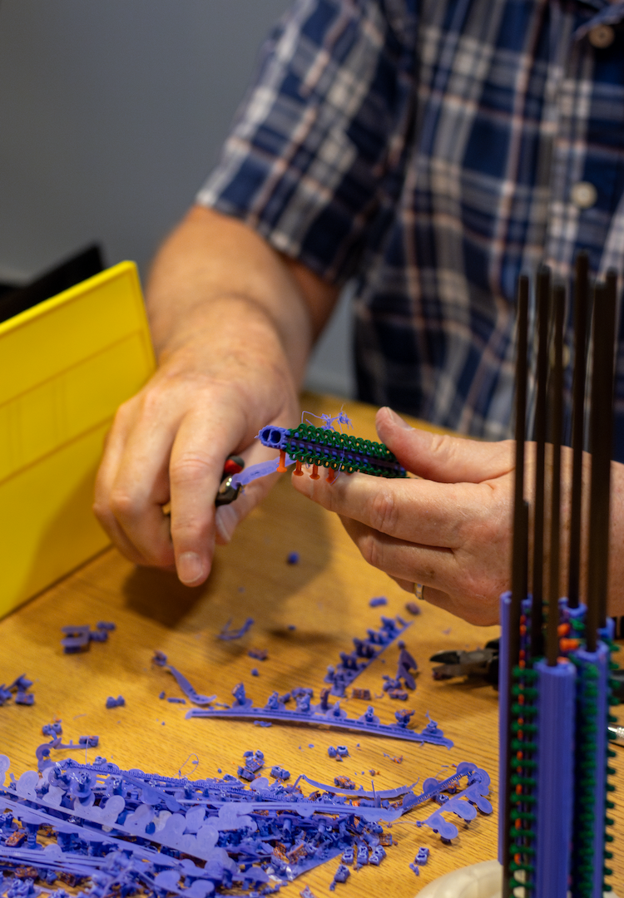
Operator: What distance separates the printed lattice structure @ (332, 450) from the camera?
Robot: Its depth is about 68.7 cm.
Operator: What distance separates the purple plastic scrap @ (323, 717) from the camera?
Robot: Its depth is about 73.1 cm.
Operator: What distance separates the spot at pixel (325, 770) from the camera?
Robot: Its depth is about 70.1 cm.
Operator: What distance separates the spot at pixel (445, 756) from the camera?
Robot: Its depth is about 70.9 cm.
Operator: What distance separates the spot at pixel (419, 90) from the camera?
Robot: Its depth is about 108.9 cm.
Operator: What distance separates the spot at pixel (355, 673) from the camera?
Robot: Its depth is about 77.1 cm.
